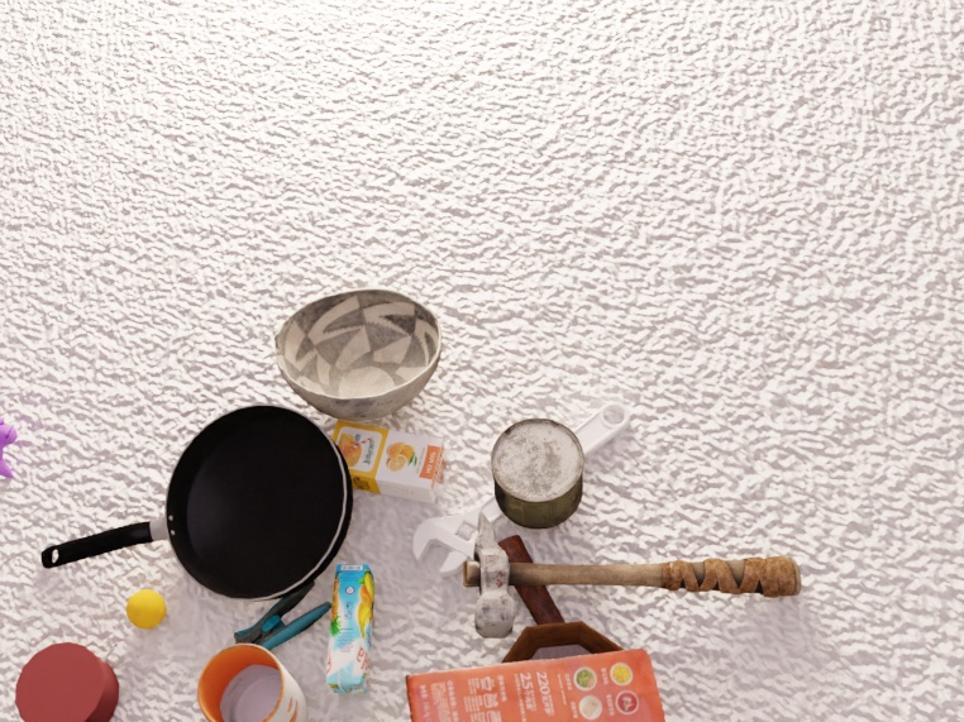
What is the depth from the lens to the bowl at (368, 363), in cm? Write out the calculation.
Opposite edges: (275, 348), (441, 348)
Real span across the line of sight ≈ 17.7 cm
Span in pixels = 441 − 275 = 166 px
Focal length ≈ 1160 px
Depth = focal length × real span / span in pixels = 1160 × 17.7 / 166 = 123.7 cm
